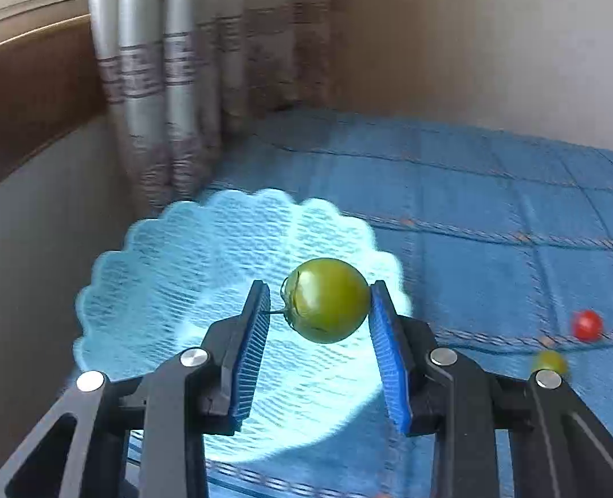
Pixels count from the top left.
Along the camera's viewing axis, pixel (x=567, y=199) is 14.4 in out.
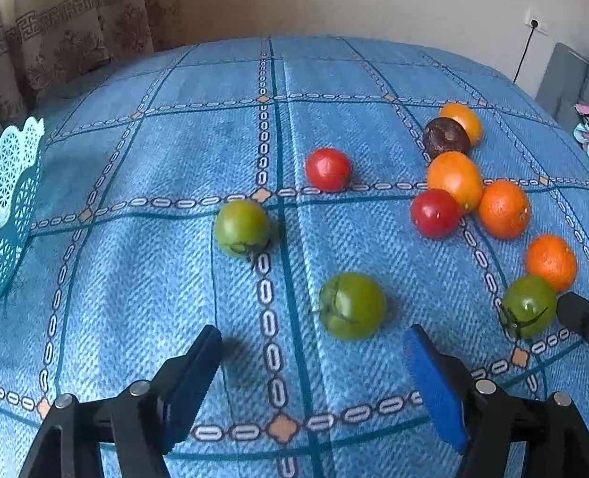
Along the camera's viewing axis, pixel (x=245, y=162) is 7.7 in out.
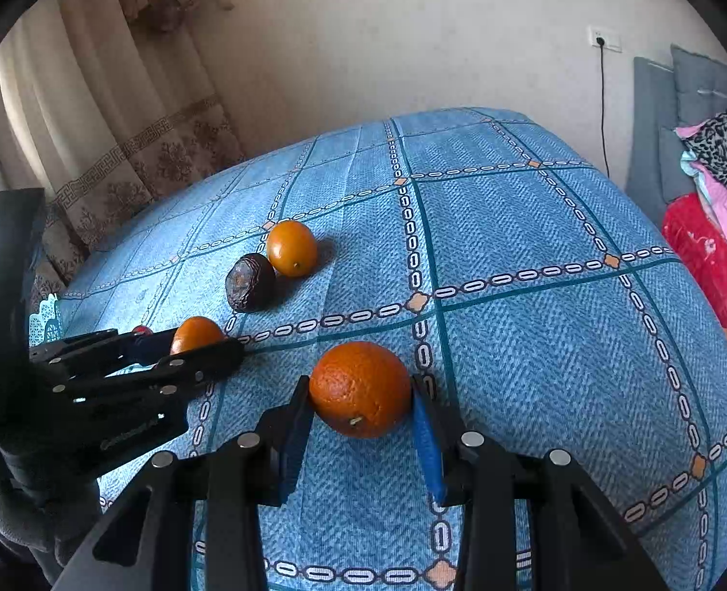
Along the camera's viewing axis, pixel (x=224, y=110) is 35.6 in out.
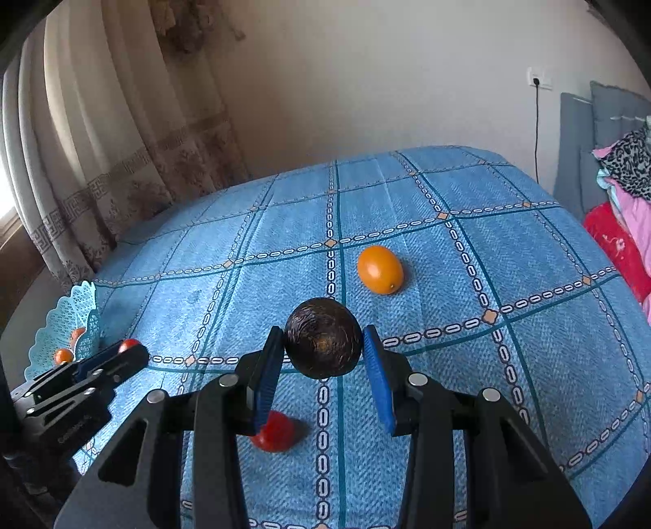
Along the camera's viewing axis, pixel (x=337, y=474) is 4.3 in out.
